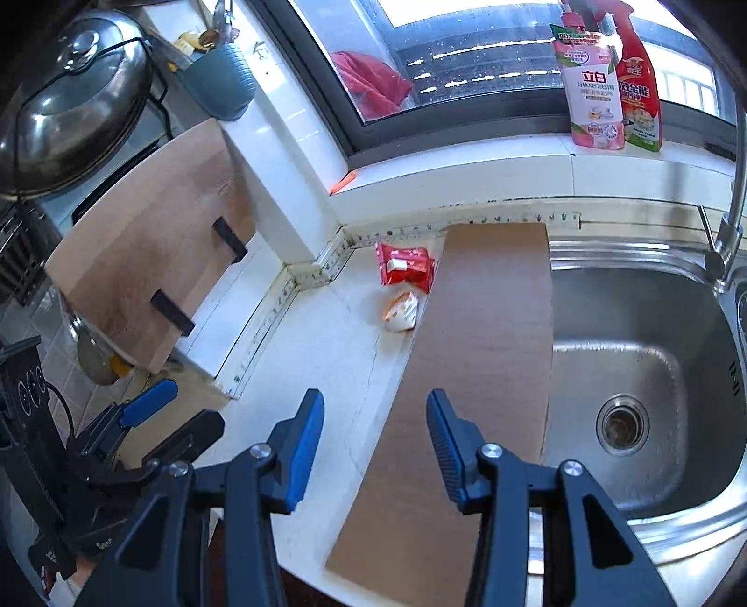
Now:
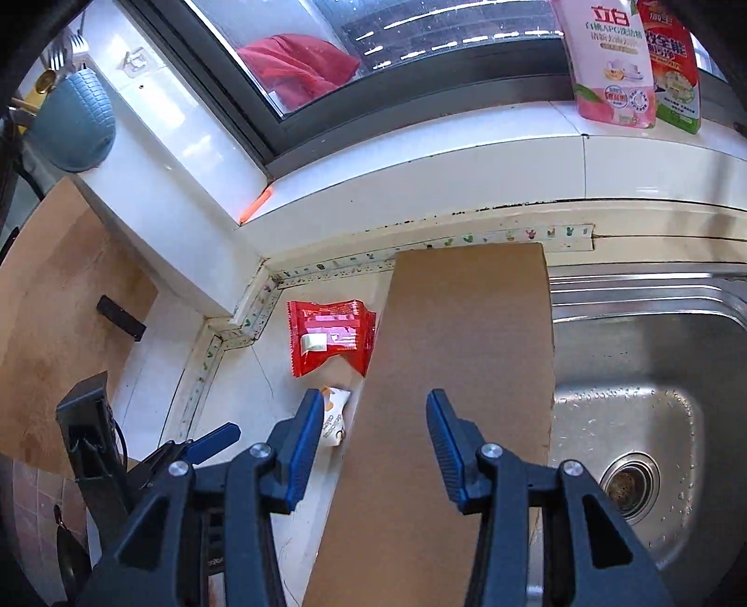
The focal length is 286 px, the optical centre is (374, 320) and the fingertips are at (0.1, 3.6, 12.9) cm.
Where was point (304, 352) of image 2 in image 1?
[390, 271]
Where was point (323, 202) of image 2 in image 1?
[401, 185]
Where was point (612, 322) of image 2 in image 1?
[599, 284]
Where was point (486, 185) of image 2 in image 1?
[511, 184]
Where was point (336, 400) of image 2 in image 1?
[412, 301]
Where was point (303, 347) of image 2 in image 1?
[389, 268]
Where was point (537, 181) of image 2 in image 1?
[542, 183]
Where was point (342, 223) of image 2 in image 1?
[411, 201]
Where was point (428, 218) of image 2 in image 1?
[472, 203]
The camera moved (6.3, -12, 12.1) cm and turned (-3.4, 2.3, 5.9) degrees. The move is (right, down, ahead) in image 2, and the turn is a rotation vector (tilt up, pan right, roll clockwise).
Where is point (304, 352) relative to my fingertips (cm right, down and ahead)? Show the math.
In image 1: (390, 271)
Lens distortion: small
With the camera's turn undone = (390, 271) rotated by (3.4, -2.3, -5.9) degrees = (373, 253)
Disparity in y = 253 − 352 = -99 px
Pixels from centre = 253 − 320 = -67 px
Depth = (focal length × move down − pixels from centre × move ahead) / disparity = (286 × (-12) − (-67) × 12.1) / (-99) = (-3432 − (-810.7)) / (-99) = -2621.3 / (-99) = 26.5 cm
Right of the camera = (x − centre x) × depth / focal length = (304 − 374) × 26.5 / 286 = -6.5 cm
Down from the camera = (y − centre y) × depth / focal length = (352 − 320) × 26.5 / 286 = 3.0 cm
From the fingertips = (right, down, depth) − fingertips = (-6.5, 3.0, 26.5) − (0.1, 3.6, 12.9) = (-6.6, -0.6, 13.6) cm
Between the fingers? no
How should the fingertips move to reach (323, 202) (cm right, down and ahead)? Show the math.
In image 1: (401, 185)
Lens distortion: too large to triangulate
Depth by eye ≈ 30.4 cm
Right of the camera ≈ -5.8 cm
Down from the camera ≈ -13.6 cm
From the fingertips = (right, down, depth) − fingertips = (-5.8, -13.6, 30.4) − (0.1, 3.6, 12.9) = (-5.9, -17.2, 17.5) cm
Between the fingers? no
